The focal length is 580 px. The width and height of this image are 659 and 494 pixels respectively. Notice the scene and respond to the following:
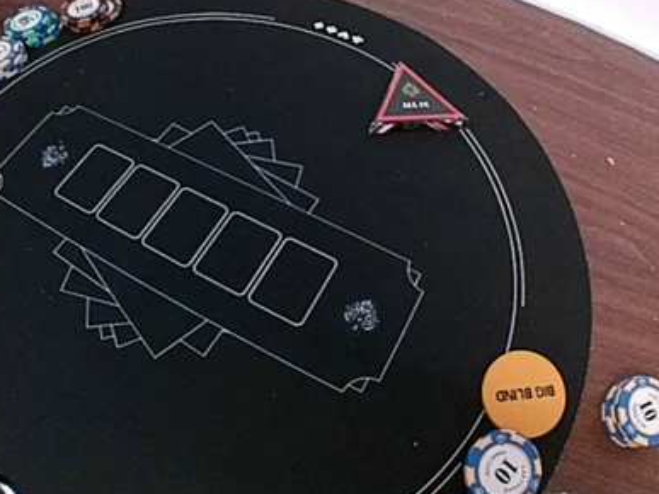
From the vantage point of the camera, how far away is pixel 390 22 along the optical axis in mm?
437

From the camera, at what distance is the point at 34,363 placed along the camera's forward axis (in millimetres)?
275

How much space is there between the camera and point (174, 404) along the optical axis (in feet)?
0.900

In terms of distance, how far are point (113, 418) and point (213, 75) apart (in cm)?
24.3

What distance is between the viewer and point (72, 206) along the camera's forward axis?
0.326m

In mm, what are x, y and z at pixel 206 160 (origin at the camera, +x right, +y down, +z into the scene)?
(-76, -53, 351)

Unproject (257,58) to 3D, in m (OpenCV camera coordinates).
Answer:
(-0.051, -0.136, 0.403)

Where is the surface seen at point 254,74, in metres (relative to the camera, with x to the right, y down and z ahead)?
(-0.052, -0.122, 0.394)

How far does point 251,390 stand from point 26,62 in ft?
1.004

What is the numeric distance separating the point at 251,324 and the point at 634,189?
28.4cm

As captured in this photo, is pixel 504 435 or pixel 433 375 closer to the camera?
pixel 504 435

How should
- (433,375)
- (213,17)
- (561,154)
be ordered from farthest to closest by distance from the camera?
(213,17) → (561,154) → (433,375)

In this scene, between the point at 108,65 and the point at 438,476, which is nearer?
the point at 438,476

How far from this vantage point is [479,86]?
1.339 ft

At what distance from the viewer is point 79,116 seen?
362 mm

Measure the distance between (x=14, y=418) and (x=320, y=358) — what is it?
0.165 meters

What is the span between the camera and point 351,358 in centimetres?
29.6

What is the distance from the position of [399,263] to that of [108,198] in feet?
0.581

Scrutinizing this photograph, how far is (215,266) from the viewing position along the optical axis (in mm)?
315

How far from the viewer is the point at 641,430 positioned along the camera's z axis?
27.2 centimetres

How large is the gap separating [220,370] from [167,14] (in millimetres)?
292

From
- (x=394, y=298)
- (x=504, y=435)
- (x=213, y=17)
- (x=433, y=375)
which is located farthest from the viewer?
(x=213, y=17)

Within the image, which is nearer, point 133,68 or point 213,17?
point 133,68
